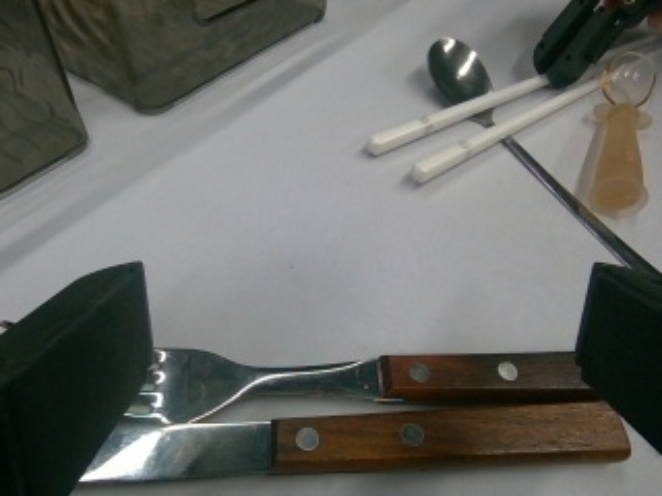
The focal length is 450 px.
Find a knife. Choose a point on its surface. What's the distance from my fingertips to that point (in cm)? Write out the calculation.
Where the fingertips would meet: pixel (361, 277), depth ≈ 11.4 cm
Knife: pixel (559, 432), depth ≈ 12.0 cm
Forward = object depth − fingertip depth = 12.0 − 11.4 = 0.6 cm
Right of the fingertips ≈ 5.4 cm
Down from the fingertips ≈ 4.3 cm
Distance = √(forward² + right² + down²) = √(0.6² + 5.4² + 4.3²) = 6.9 cm
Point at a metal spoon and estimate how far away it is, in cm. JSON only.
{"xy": [458, 71], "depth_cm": 23.0}
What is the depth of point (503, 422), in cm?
12.1
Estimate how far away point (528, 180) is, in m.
0.20
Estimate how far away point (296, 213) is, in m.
0.18
